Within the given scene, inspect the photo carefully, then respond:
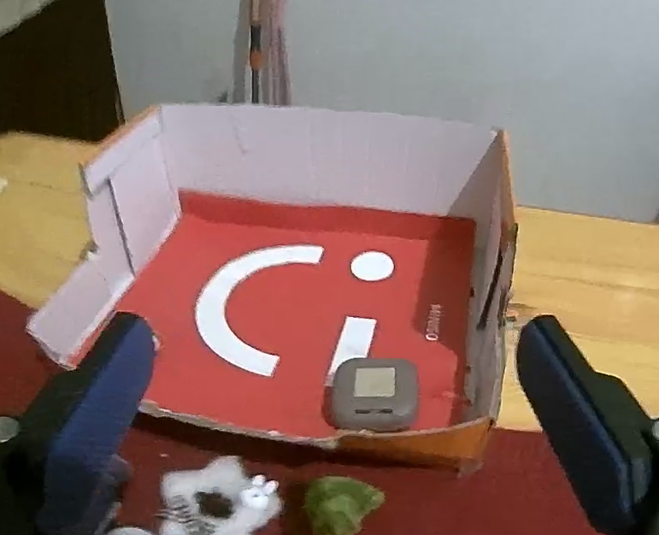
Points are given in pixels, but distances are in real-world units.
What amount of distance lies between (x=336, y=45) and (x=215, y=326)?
3.761ft

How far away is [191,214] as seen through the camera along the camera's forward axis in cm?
45.7

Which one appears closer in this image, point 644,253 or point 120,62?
point 644,253

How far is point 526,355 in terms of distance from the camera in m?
0.110

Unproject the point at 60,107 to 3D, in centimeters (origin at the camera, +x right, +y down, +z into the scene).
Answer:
(-83.9, -46.7, 142.9)

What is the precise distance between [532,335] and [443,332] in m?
0.246

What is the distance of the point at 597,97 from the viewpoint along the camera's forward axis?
1156mm

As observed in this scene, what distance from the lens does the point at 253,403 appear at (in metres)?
0.308

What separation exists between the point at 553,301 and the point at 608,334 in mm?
52

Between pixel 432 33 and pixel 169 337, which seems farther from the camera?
pixel 432 33

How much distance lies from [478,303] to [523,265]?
72 mm

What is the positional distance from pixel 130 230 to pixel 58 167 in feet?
0.830

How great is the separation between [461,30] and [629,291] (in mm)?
1008

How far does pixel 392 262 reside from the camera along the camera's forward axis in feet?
1.340

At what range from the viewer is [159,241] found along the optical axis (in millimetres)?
436

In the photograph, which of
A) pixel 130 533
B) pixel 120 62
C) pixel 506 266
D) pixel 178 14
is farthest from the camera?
pixel 120 62

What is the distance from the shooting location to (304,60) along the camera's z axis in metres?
1.375

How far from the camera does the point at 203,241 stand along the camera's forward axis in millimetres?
437

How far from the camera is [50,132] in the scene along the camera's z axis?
1415 mm

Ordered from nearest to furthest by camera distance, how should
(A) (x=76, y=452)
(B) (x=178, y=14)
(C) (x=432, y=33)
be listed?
(A) (x=76, y=452) < (C) (x=432, y=33) < (B) (x=178, y=14)

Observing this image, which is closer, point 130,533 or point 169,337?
point 130,533

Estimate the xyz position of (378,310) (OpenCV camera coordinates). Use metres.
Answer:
(0.034, 0.031, 0.371)

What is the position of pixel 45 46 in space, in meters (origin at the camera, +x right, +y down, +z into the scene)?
(-0.841, -0.614, 1.287)
